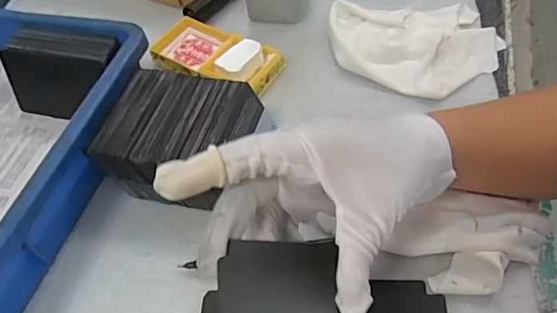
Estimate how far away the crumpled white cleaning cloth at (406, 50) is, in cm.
42.9
